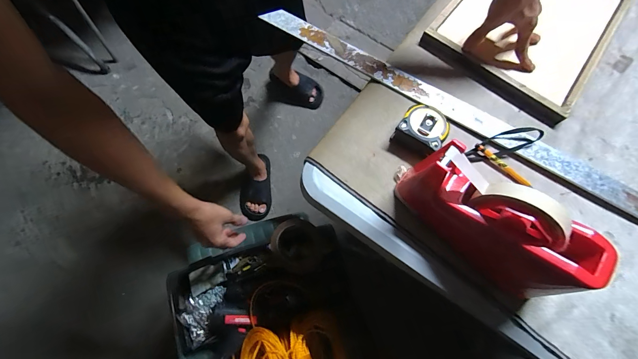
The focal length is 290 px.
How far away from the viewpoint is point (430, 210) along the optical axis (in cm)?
37.0

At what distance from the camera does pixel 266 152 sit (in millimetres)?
1214

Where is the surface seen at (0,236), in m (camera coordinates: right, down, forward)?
(-1.190, 0.213, 1.065)

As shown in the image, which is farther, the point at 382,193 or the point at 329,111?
the point at 329,111

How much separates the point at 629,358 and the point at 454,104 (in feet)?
1.23

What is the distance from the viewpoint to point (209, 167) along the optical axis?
1201 mm

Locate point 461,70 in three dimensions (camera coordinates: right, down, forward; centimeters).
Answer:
(23.5, -18.0, 47.2)

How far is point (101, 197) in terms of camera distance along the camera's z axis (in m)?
1.15

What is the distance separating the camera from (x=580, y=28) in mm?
550

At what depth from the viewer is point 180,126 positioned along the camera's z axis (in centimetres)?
124.6

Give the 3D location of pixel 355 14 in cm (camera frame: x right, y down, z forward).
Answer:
(18.9, -85.9, 148.7)

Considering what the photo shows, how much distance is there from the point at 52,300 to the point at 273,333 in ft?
3.25

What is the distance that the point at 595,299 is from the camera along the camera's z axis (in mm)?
352

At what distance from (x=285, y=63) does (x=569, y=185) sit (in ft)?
3.26

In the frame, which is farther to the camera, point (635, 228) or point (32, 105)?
point (32, 105)

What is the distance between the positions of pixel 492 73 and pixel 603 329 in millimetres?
371

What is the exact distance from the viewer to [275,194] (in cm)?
115.7

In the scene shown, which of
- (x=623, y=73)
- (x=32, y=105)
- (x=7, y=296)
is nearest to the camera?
(x=623, y=73)

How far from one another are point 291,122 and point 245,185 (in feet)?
1.17

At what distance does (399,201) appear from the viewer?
1.260ft

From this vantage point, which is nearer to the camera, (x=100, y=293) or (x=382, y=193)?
(x=382, y=193)

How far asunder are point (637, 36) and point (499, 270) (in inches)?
21.18

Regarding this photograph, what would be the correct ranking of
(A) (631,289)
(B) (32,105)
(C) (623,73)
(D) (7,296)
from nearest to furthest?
(A) (631,289), (C) (623,73), (D) (7,296), (B) (32,105)
